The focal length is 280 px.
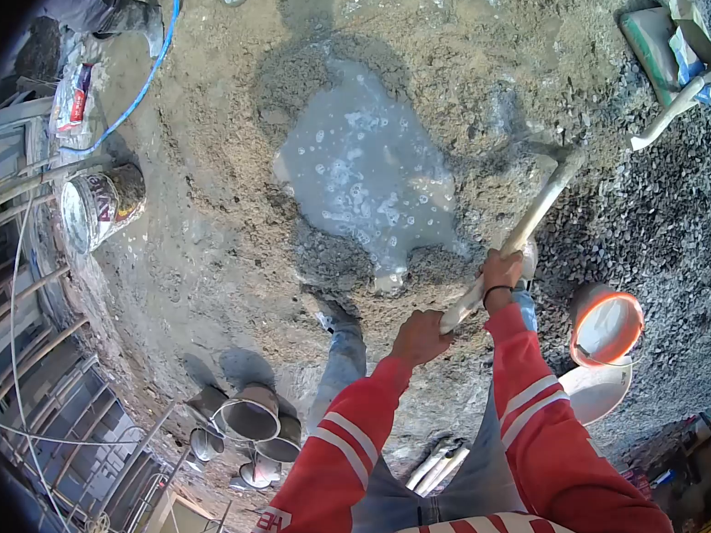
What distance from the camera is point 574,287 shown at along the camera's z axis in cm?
78.0

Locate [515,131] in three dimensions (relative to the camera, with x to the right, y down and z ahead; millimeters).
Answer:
(453, -399, 652)

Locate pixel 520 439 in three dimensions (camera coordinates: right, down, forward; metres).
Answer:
(0.213, 0.233, 0.274)

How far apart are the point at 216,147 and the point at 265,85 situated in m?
0.351

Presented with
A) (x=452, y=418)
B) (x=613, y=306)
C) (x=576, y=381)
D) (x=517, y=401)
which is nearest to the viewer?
(x=517, y=401)

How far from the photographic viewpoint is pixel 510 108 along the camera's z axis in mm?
627

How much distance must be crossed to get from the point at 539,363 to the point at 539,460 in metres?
0.155

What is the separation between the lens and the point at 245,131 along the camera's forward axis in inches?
27.07

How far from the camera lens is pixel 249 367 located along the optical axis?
1.288m

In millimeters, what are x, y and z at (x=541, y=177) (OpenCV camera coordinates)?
(492, -245, 610)

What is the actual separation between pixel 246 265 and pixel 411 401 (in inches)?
37.22

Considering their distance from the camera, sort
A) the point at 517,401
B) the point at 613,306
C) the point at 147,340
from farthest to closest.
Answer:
the point at 147,340, the point at 613,306, the point at 517,401

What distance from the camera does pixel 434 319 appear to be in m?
0.479

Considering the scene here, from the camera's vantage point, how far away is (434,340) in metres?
0.459

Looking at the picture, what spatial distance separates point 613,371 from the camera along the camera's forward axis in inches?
30.06

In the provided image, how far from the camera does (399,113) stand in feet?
2.197

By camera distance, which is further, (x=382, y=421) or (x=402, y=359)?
(x=402, y=359)

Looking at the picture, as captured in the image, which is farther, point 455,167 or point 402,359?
point 455,167

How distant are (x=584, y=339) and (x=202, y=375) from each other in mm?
1858

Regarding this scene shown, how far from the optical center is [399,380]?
410 millimetres

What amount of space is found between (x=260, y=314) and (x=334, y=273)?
1.643ft

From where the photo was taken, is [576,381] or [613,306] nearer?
[613,306]

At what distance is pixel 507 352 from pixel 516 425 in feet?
0.370
